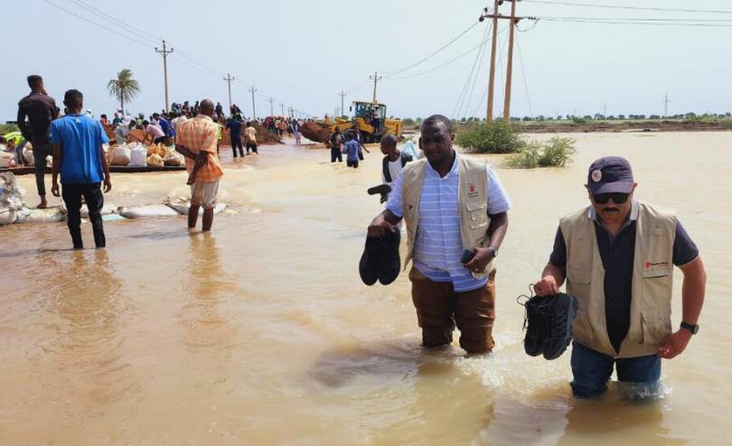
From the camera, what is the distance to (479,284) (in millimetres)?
3320

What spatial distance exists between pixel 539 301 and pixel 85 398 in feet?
7.53

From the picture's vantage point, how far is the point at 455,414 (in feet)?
9.91

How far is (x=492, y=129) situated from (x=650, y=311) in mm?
21655

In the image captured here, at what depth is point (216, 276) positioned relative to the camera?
5.68 meters

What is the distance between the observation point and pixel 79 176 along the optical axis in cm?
620

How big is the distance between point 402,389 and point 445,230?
0.88 m

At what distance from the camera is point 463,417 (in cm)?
299

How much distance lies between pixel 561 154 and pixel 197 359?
15.4m

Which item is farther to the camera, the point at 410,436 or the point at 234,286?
the point at 234,286

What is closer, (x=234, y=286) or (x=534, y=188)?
(x=234, y=286)

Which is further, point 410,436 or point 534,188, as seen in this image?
point 534,188

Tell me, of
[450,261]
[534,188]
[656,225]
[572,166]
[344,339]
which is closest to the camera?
[656,225]

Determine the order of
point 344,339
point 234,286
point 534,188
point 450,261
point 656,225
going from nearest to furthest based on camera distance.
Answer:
point 656,225
point 450,261
point 344,339
point 234,286
point 534,188

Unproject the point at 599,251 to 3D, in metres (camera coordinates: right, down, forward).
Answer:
(1.01, 0.12, 2.67)

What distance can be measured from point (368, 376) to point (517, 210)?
656cm

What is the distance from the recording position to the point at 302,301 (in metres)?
4.96

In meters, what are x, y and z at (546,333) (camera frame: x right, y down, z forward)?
(0.79, 0.49, 2.70)

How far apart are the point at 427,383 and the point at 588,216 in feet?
4.24

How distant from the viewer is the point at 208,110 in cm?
735

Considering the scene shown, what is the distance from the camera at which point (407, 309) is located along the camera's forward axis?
15.6 ft

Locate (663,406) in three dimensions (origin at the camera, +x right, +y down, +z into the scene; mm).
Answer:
(1453, 898, 3004)

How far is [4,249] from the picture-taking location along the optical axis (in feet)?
22.2
